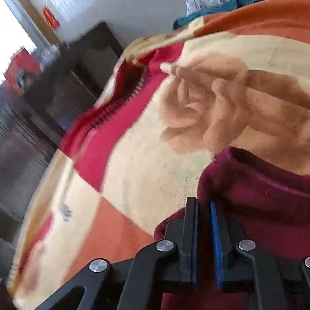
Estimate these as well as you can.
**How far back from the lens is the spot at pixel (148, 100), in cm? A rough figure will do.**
28 cm

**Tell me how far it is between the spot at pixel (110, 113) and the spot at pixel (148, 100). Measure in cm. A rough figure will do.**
12 cm

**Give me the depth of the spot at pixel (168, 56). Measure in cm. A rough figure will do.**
33 cm

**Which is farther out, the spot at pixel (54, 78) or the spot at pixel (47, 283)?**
The spot at pixel (54, 78)

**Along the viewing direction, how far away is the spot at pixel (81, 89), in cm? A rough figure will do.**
205 cm

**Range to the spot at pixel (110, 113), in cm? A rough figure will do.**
38 cm

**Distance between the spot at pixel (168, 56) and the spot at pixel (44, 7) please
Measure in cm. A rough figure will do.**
222 cm

